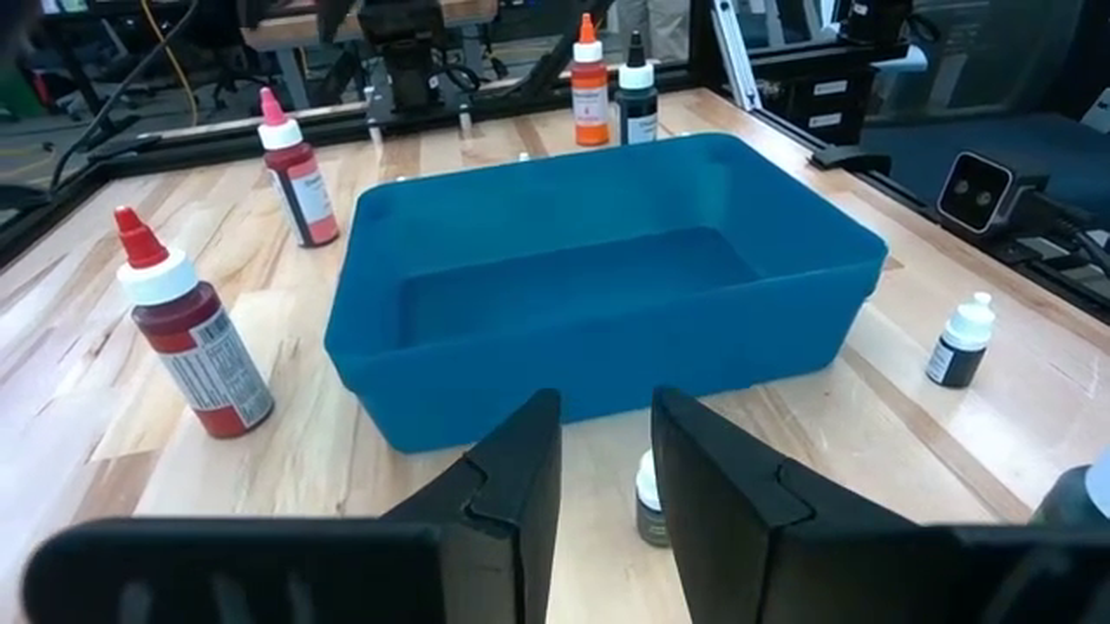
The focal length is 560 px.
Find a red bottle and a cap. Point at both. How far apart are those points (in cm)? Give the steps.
Red bottle: pixel (179, 314), depth ≈ 24.8 cm
Cap: pixel (156, 276), depth ≈ 23.9 cm
Gap across the image ≈ 1.7 cm
Depth gap = 24.8 − 23.9 = 0.9 cm
Total distance = √(gap across the image² + depth gap²) = √(1.7² + 0.9²) = 1.9 cm
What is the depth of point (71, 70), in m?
3.698
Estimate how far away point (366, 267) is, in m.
0.321
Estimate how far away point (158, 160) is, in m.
0.652
